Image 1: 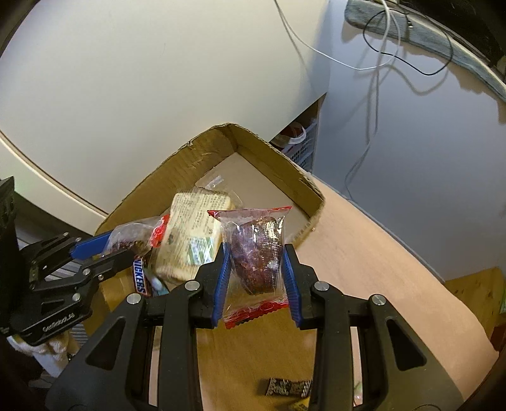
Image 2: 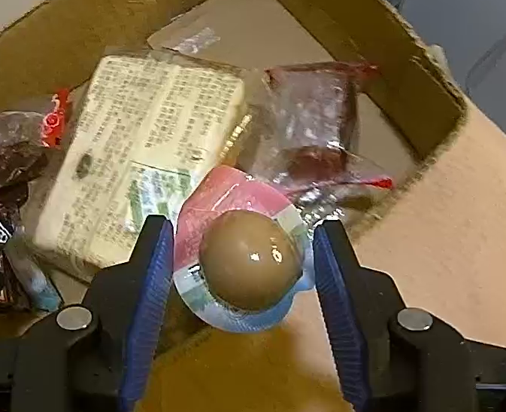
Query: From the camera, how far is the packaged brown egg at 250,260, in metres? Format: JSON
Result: {"estimate_m": 0.116}
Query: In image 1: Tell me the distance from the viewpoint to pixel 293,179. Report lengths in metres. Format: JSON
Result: {"estimate_m": 0.201}
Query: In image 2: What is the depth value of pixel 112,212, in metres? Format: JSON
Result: {"estimate_m": 0.195}
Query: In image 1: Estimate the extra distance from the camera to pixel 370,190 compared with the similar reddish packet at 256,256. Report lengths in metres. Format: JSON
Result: {"estimate_m": 0.575}
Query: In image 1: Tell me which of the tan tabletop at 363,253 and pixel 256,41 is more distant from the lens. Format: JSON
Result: {"estimate": "pixel 256,41"}
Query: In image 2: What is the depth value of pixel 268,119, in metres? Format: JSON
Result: {"estimate_m": 0.200}
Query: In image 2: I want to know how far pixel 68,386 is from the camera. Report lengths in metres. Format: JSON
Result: {"estimate_m": 0.067}
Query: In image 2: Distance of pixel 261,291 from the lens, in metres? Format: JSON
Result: {"estimate_m": 0.116}
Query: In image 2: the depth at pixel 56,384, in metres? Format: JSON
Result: {"estimate_m": 0.066}
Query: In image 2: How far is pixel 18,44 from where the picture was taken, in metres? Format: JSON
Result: {"estimate_m": 0.207}
